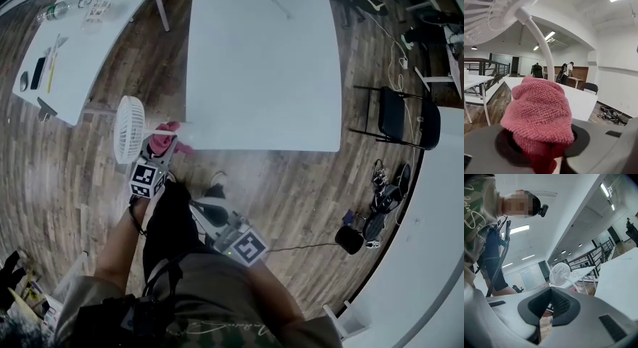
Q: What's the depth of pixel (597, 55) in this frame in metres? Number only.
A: 2.19
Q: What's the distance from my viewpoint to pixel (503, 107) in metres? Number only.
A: 1.12
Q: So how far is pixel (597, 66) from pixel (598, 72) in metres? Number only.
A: 0.22
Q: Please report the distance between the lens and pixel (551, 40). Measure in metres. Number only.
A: 3.18
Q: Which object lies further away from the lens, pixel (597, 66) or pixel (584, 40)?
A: pixel (597, 66)
